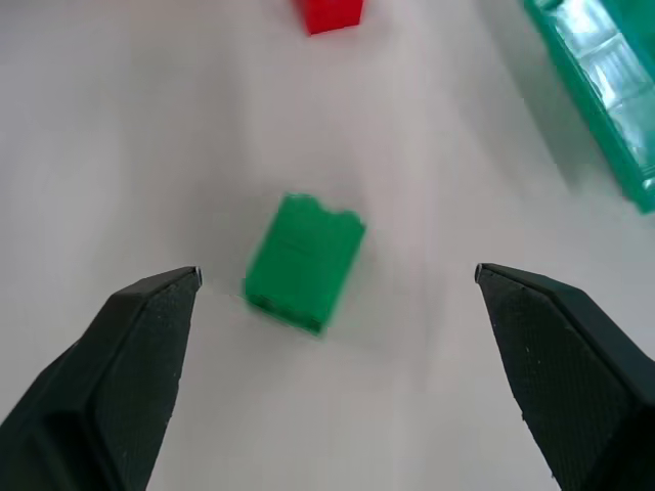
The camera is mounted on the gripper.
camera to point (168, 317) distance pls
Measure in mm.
Approx. 82 mm.
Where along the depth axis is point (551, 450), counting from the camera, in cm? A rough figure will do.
Approx. 7 cm.
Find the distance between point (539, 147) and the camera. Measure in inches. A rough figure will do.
Approx. 7 in.
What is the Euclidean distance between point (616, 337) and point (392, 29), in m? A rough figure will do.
Approx. 0.19 m.
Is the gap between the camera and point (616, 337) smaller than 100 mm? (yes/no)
Yes.
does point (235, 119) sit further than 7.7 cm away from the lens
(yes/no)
Yes.
